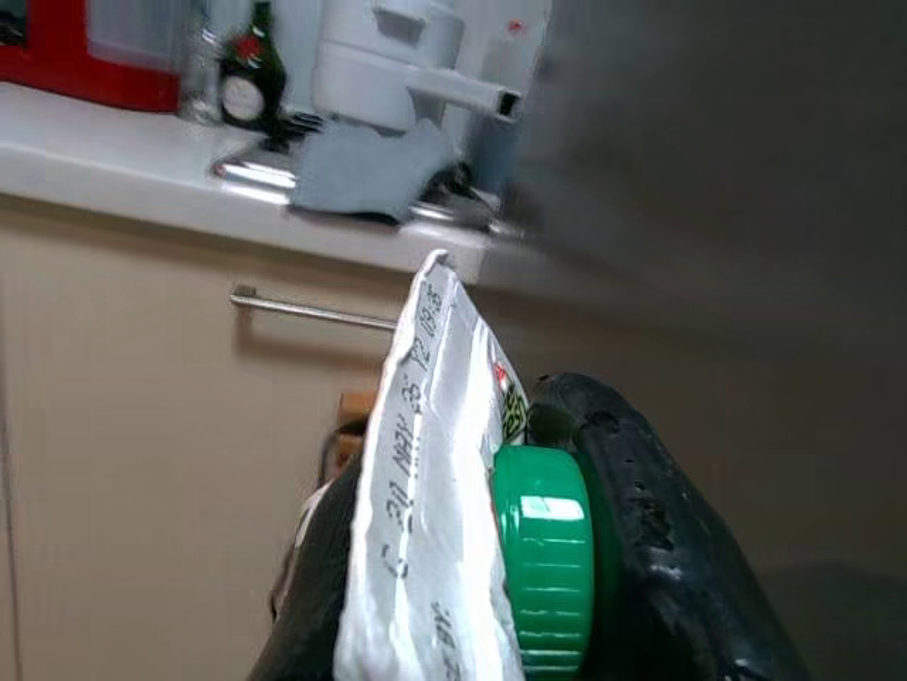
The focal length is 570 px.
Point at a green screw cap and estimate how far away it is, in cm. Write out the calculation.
Position in the image: (540, 495)
Opposite edges: (505, 567), (593, 553)
Size in pixels = √((593 − 505)² + (567 − 553)²) = 89 px
Real size ≈ 1.0 cm
Depth = focal length × real size / size in pixels = 570 × 1.0 / 89 = 6.4 cm
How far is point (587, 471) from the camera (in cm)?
7.2
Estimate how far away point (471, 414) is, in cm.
8.2
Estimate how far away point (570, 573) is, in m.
0.065
